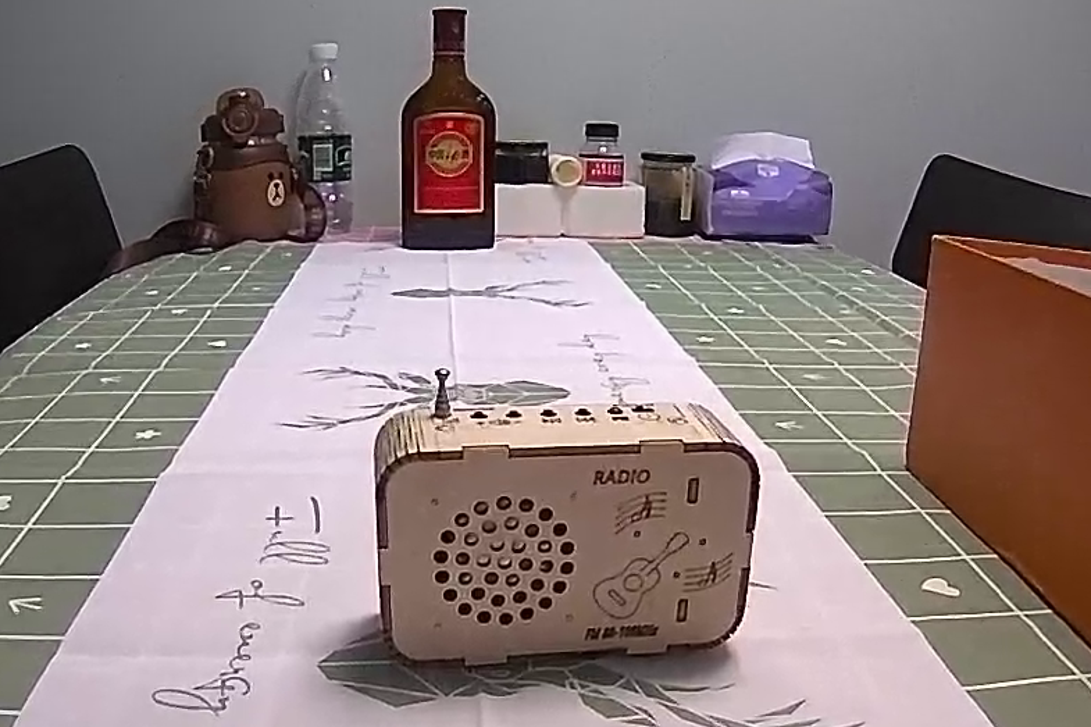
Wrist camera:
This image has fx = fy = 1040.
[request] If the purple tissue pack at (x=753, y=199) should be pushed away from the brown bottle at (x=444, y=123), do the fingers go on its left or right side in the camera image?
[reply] left
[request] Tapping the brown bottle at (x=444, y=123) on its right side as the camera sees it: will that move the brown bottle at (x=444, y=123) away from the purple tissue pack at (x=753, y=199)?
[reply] yes
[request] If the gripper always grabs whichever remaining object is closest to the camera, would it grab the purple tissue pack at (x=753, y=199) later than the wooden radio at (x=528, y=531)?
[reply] yes
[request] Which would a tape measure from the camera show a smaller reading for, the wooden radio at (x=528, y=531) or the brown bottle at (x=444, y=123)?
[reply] the wooden radio
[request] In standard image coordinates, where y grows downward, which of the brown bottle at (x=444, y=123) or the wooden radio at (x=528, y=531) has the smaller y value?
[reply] the brown bottle
